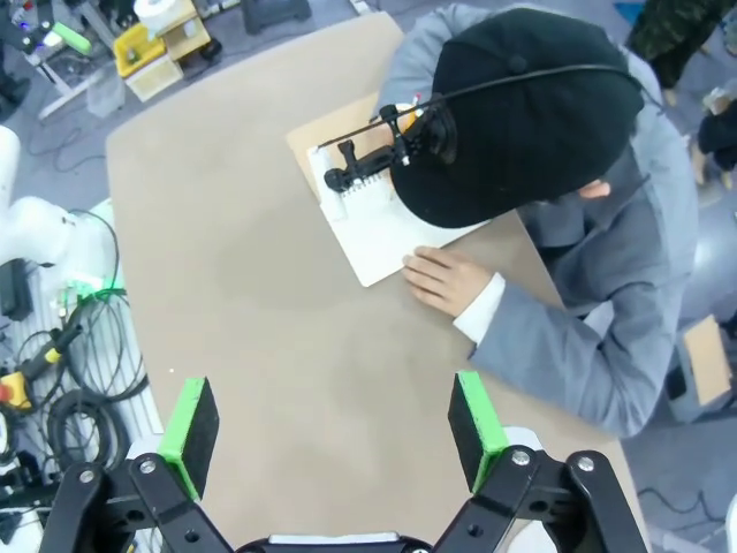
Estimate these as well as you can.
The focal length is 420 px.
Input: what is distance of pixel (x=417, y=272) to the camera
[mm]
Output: Roughly 536 mm
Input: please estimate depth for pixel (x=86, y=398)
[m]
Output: Roughly 0.674 m
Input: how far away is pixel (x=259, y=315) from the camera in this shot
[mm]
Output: Roughly 566 mm
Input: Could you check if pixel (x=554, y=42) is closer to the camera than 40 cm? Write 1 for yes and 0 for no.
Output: 1
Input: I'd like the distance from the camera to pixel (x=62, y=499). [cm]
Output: Roughly 6.8 cm
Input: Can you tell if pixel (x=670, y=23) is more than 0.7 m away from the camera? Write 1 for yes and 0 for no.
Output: 1
